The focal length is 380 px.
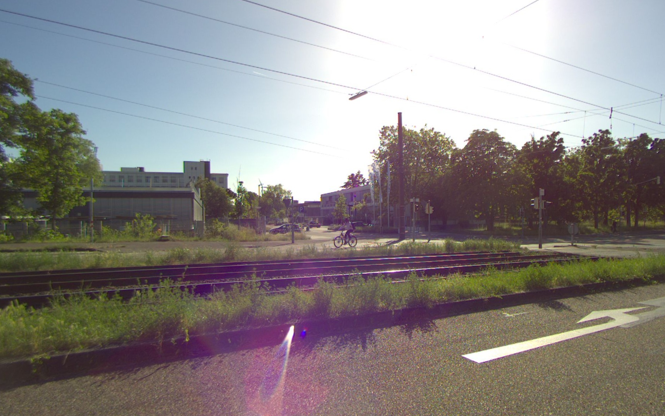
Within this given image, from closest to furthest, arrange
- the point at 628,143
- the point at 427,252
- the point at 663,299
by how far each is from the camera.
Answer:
1. the point at 663,299
2. the point at 427,252
3. the point at 628,143

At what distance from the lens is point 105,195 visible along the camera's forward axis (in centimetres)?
4216

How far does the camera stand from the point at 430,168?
6115cm

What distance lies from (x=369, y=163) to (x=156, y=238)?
132ft

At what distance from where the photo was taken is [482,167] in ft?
149

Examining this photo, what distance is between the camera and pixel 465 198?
1781 inches

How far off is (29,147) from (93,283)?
2268 centimetres

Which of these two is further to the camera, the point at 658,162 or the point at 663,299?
the point at 658,162

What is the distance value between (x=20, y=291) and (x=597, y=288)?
1142cm

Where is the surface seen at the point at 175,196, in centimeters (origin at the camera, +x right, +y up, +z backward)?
(-1789, 127, -4429)

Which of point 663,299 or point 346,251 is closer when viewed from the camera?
point 663,299

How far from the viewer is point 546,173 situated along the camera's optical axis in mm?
44063

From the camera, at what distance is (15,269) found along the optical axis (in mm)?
9555

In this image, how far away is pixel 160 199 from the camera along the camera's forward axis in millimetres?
43817

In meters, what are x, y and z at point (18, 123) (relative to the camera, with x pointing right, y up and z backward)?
(-18.20, 4.71, -22.86)

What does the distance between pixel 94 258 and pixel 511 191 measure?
45633 millimetres

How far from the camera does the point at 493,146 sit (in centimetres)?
4682

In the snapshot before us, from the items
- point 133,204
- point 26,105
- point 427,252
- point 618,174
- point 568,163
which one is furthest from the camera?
point 618,174

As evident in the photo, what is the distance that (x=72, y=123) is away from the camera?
2282cm

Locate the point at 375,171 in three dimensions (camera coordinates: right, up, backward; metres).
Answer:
(6.46, 5.15, -56.99)

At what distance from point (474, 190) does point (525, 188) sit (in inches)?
237

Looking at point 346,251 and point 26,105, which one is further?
point 26,105

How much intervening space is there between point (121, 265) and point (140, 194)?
36183mm
